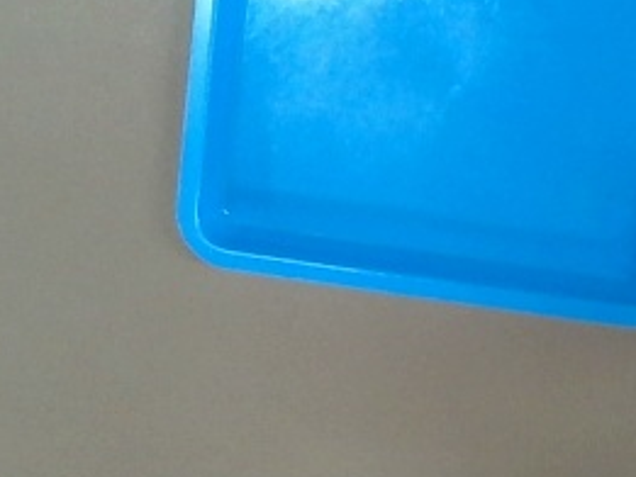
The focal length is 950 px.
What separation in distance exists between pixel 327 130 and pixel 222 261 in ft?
0.359

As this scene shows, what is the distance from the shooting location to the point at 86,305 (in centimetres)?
67.8

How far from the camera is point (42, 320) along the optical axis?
68.5 centimetres

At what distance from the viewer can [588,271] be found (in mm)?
617

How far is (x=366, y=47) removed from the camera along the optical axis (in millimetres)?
609

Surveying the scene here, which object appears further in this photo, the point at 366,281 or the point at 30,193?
the point at 30,193

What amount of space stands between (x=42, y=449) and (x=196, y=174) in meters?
0.237

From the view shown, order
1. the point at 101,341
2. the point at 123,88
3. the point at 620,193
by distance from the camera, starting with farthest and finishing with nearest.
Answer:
the point at 101,341 → the point at 123,88 → the point at 620,193

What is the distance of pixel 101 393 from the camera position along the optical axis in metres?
0.690

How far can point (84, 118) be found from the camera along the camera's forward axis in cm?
65.0

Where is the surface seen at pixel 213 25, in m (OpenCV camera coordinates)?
(-0.064, -0.134, 0.599)

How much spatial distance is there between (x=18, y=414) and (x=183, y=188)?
8.38 inches

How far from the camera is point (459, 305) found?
25.05 inches

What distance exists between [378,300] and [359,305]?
1.4 centimetres

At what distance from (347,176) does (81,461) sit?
0.921 ft

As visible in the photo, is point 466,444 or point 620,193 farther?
point 466,444

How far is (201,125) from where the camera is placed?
61.4cm

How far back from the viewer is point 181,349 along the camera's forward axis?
67.4 centimetres

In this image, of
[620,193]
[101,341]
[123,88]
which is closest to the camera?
[620,193]

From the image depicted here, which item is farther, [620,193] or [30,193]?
[30,193]

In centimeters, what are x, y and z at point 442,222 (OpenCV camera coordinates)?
(8.3, -1.1, 62.6)

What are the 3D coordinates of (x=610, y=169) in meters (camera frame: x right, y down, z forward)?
(0.192, -0.045, 0.600)

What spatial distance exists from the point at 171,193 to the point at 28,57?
5.07 inches
